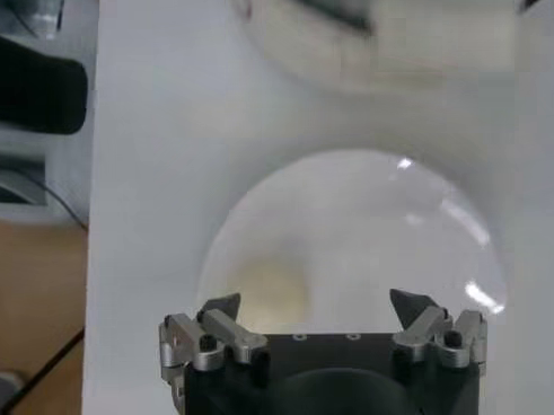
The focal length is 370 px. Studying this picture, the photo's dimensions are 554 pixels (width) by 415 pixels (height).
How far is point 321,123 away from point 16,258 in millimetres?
1081

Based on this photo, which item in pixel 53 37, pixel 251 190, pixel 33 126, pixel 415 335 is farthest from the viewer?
pixel 53 37

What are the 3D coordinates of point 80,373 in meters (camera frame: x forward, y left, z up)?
(1.106, 0.572, -0.486)

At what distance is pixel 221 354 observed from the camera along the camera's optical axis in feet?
0.49

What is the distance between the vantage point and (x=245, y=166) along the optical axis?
0.39 metres

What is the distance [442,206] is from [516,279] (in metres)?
0.12

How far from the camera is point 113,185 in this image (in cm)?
38.4

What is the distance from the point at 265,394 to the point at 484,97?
1.293ft

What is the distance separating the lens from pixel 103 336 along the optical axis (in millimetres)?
379

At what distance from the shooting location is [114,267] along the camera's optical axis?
0.38m

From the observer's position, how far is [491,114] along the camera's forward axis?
0.39 m

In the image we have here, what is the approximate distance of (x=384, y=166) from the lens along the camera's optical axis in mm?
371

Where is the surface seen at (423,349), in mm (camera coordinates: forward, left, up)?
(151, -62, -60)

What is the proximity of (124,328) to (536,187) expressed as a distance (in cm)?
46.1

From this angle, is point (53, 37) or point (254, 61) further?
point (53, 37)

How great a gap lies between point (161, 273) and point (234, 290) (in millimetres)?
76

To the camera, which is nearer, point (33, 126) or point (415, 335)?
point (415, 335)

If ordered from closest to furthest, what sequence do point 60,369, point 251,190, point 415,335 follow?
point 415,335 < point 251,190 < point 60,369

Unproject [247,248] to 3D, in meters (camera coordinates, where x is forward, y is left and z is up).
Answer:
(0.371, 0.028, -0.041)

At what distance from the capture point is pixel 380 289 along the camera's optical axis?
381mm

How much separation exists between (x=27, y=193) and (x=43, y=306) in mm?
390

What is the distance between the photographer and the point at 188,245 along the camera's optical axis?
383 millimetres

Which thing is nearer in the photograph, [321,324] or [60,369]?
[321,324]
